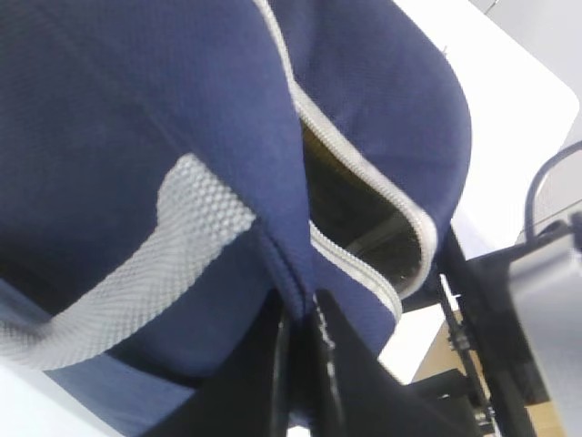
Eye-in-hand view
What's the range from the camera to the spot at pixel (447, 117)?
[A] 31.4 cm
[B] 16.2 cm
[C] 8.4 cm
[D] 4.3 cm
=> [B] 16.2 cm
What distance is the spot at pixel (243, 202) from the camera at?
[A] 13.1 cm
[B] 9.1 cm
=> [B] 9.1 cm
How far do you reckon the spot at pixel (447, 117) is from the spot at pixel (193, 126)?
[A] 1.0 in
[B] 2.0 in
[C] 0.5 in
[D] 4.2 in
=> [D] 4.2 in
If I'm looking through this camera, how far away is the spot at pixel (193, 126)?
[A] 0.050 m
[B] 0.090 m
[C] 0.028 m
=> [B] 0.090 m
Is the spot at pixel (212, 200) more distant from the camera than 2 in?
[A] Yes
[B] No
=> [A] Yes
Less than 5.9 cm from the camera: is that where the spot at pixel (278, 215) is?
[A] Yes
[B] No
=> [B] No
